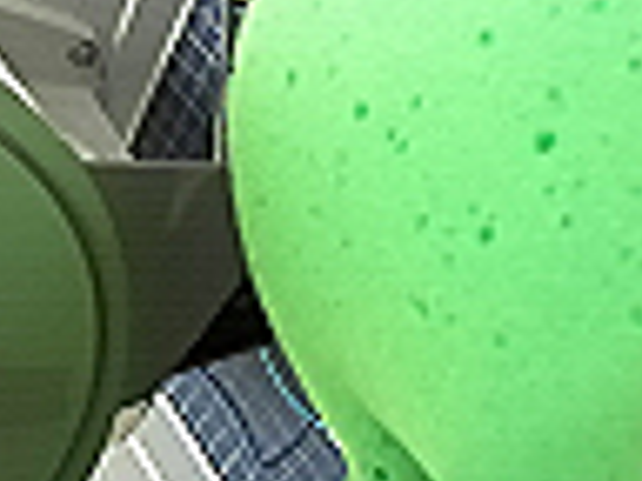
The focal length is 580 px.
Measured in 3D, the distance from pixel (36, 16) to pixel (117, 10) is 5.3 inches.
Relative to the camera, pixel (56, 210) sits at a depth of 5.5 inches.
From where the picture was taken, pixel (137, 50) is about 43.5 inches away.
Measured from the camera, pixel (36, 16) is 38.2 inches away.
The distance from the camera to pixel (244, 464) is 43.8 inches.
